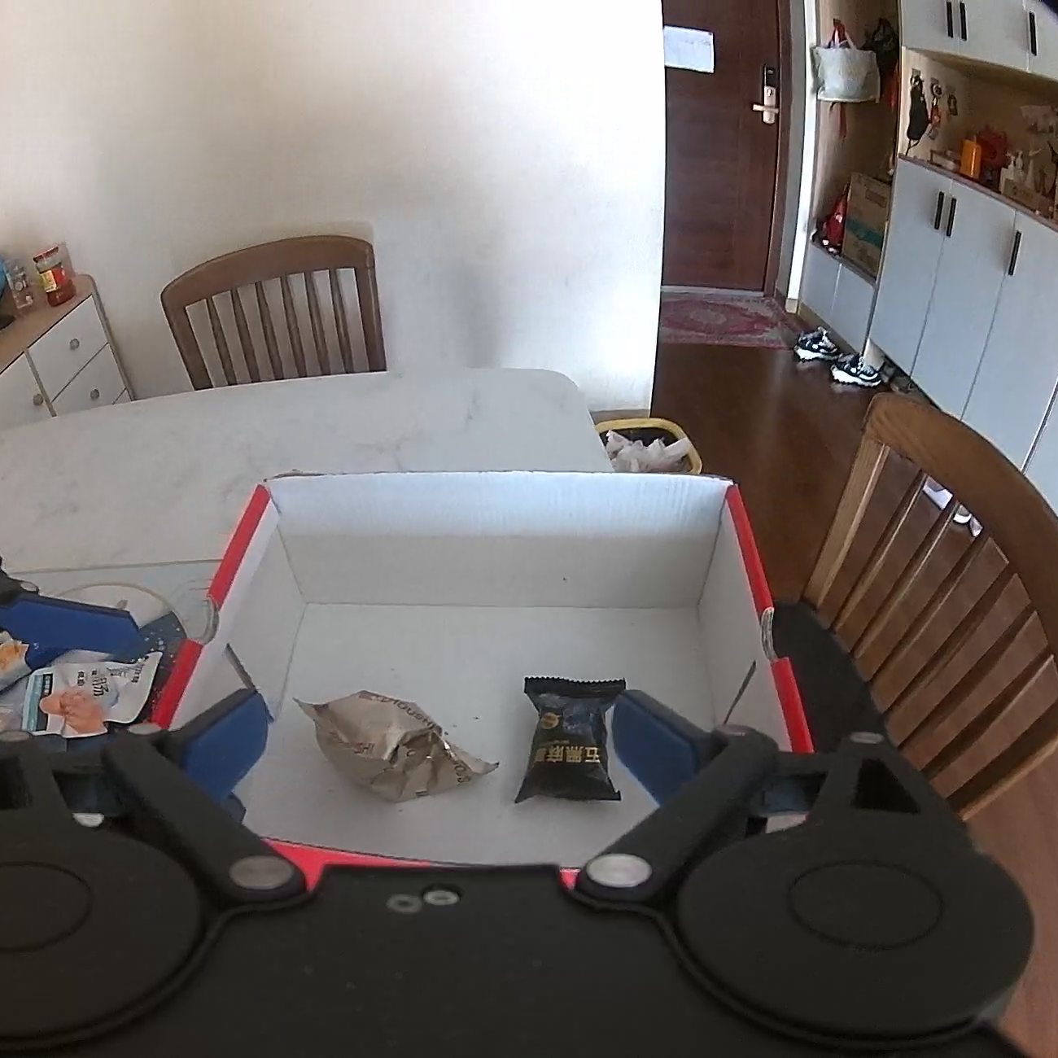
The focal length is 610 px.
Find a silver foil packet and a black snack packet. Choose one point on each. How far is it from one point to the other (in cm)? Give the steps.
Silver foil packet: pixel (385, 744), depth ≈ 27.8 cm
Black snack packet: pixel (570, 747), depth ≈ 29.5 cm
Offset in the image plane ≈ 9.3 cm
Depth offset = 29.5 - 27.8 = 1.7 cm
Straight-line distance = √(offset in the image plane² + depth offset²) = √(9.3² + 1.7²) = 9.5 cm
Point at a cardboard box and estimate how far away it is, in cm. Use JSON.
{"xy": [430, 589], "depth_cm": 40.2}
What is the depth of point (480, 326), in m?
1.28
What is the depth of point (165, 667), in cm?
39.4
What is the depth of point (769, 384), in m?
2.06
